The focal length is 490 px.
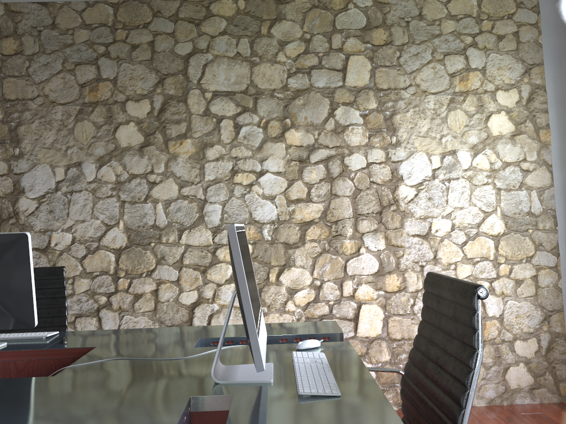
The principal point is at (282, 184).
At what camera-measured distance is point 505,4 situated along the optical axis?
3391mm

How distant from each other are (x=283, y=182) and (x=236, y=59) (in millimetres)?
896

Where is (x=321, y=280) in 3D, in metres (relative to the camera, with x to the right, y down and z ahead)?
(0.25, 0.63, 3.21)

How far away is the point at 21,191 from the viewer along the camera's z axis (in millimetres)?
3220

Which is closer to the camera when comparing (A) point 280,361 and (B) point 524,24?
(A) point 280,361

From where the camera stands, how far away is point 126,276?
319 centimetres

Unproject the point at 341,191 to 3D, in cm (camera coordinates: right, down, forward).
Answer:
(39, 4, 327)

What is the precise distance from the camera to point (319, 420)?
1.18 meters

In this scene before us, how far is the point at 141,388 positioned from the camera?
4.83 ft

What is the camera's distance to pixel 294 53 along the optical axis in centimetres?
334

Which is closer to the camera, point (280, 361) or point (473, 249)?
point (280, 361)

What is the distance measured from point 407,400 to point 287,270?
1.57 m

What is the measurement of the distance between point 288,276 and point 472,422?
1.39 metres

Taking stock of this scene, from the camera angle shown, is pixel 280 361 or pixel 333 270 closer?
pixel 280 361

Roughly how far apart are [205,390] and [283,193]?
1.92m

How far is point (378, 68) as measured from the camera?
11.0ft

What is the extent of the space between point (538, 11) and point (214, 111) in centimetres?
235

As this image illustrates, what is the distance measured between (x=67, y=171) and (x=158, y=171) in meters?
0.60

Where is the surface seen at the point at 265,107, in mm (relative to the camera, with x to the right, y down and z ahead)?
(-117, -521, 3297)

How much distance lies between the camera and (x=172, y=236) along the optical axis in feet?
10.5

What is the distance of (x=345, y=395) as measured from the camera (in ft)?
4.45
